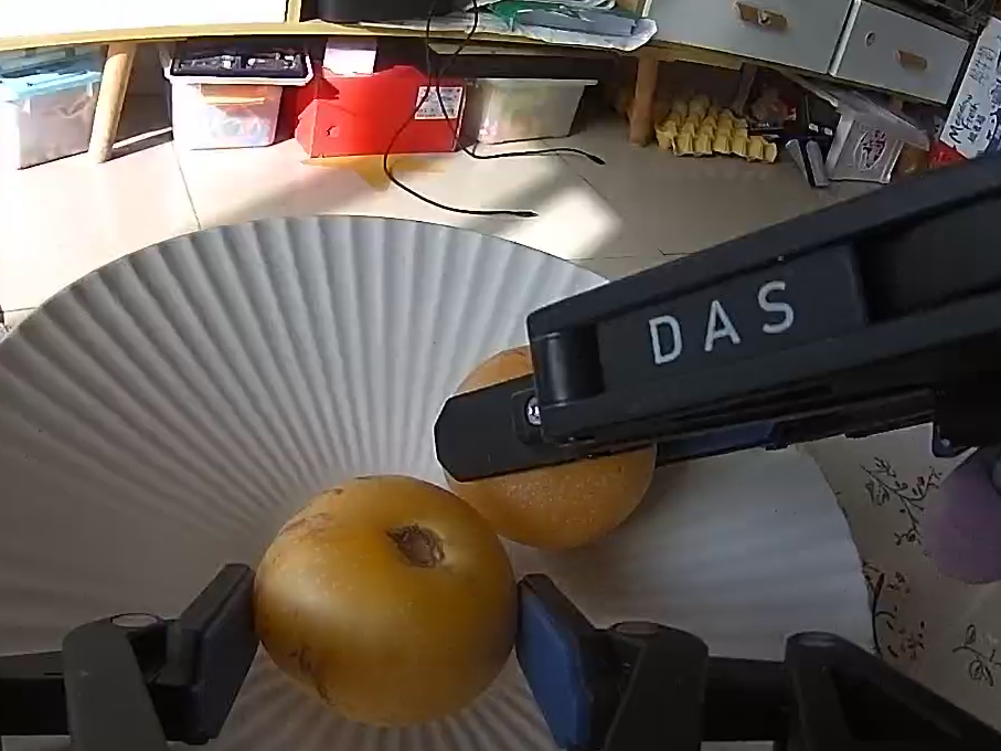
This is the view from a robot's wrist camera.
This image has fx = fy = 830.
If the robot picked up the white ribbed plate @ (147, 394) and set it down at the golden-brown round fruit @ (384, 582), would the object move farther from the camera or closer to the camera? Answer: closer
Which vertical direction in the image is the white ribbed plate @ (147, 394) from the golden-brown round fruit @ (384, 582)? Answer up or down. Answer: up
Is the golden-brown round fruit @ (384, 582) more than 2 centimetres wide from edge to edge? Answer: yes
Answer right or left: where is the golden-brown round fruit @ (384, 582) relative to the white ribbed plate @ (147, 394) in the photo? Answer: right
